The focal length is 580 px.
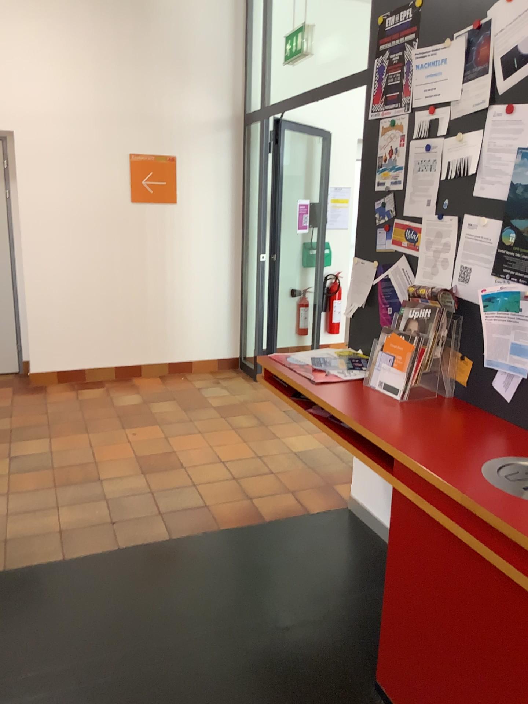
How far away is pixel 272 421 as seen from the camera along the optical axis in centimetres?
440

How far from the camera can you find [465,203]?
6.94 ft

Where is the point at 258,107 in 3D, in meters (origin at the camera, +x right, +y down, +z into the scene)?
(-0.04, -2.00, 4.92)

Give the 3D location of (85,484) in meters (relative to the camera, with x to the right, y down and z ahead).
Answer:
(-1.01, 0.80, 3.32)

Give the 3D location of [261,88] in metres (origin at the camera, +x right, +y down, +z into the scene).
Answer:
(-0.01, -2.12, 4.84)

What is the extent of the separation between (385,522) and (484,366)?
1170 millimetres

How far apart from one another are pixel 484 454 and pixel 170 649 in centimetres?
133

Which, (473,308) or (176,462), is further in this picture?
(176,462)

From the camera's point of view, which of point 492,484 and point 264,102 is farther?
point 264,102

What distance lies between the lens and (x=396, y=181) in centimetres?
251

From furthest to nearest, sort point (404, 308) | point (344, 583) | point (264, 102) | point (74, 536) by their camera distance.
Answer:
point (264, 102), point (74, 536), point (344, 583), point (404, 308)

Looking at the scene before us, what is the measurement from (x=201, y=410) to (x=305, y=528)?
1819 millimetres

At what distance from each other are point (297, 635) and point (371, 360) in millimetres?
1124

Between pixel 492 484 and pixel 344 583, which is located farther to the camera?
pixel 344 583

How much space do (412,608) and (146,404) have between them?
3225mm

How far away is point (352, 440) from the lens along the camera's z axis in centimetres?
204

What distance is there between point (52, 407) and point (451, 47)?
3.69m

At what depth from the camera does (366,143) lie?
2.67 m

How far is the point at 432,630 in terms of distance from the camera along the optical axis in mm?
1664

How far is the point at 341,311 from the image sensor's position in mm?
3041

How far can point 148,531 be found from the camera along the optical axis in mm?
2885

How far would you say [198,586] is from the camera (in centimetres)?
248

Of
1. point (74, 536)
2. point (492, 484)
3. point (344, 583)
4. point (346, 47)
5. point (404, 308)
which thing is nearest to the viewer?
point (492, 484)
